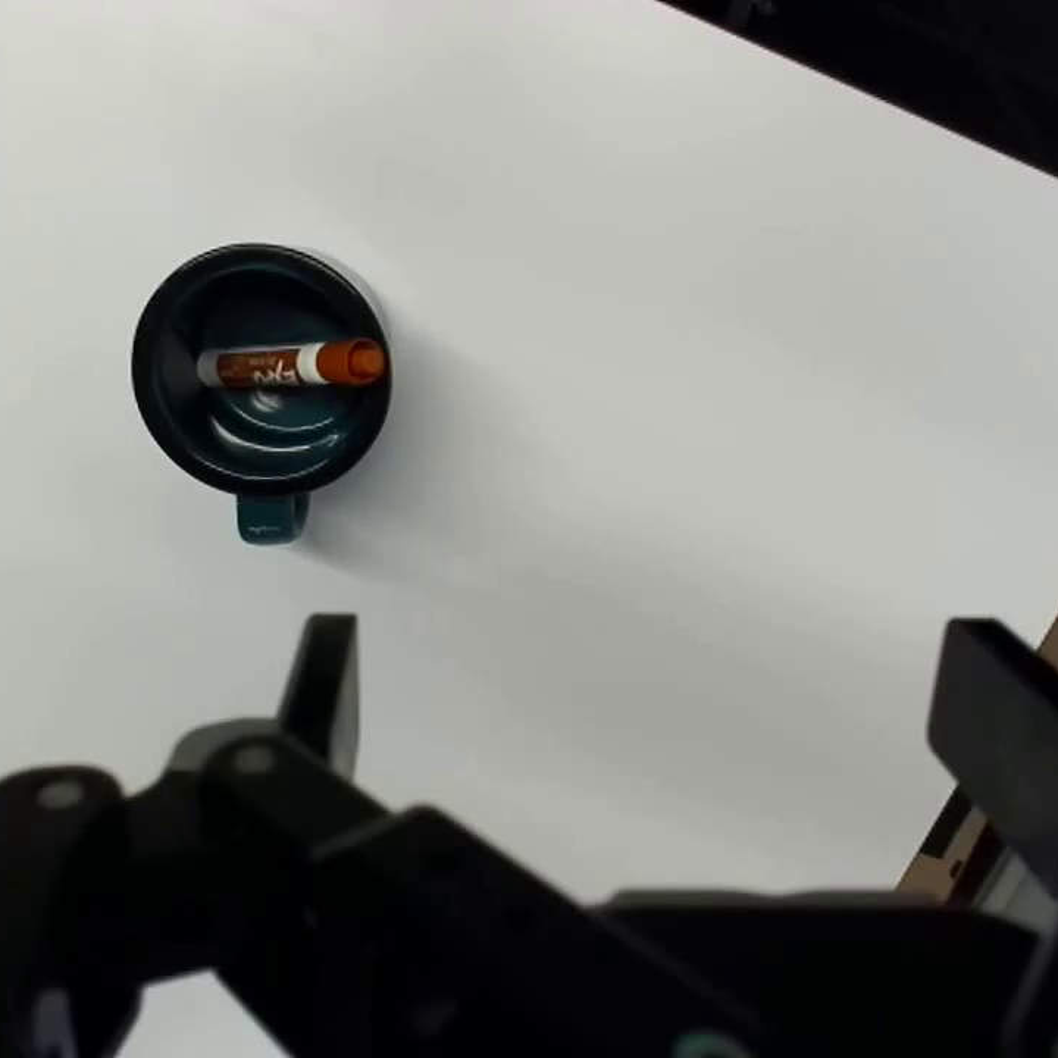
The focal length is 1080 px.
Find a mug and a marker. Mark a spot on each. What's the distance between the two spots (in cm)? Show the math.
Mug: pixel (263, 443), depth ≈ 49.9 cm
Marker: pixel (343, 362), depth ≈ 41.6 cm
Gap across the image ≈ 5.0 cm
Depth gap = 49.9 − 41.6 = 8.3 cm
Straight-line distance = √(gap across the image² + depth gap²) = √(5.0² + 8.3²) = 9.7 cm
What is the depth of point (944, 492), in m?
0.539
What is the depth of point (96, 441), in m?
0.535
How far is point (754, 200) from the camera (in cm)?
50.0
